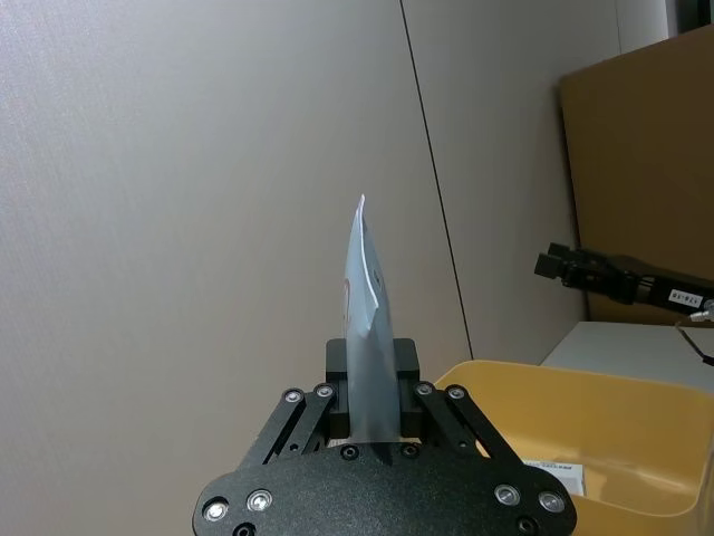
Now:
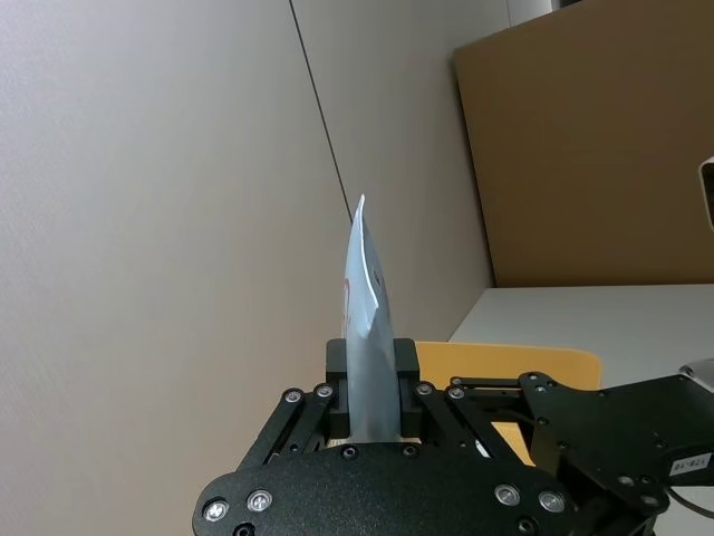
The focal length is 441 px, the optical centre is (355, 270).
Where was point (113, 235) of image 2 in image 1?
[245, 230]
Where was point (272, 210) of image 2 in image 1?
[377, 221]
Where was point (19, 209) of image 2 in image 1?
[179, 202]
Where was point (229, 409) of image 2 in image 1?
hidden
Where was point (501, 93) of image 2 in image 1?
[608, 121]
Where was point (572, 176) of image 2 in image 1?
[685, 209]
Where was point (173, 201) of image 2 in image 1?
[294, 205]
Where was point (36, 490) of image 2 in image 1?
[168, 440]
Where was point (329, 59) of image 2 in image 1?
[438, 85]
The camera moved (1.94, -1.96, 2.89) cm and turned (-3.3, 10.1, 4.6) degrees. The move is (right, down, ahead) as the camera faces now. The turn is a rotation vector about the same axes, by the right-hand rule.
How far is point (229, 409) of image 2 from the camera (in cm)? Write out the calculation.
In image 1: hidden, so can't triangulate
Estimated depth ≈ 43.1 cm
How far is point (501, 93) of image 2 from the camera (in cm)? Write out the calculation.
In image 1: (608, 121)
Lens distortion: small
Without the rotation = (608, 121) rotated by (3.3, -10.1, -4.6) degrees = (505, 89)
Parallax in x = 505 - 501 = 4 px, too small to triangulate
Estimated depth ≈ 83.0 cm
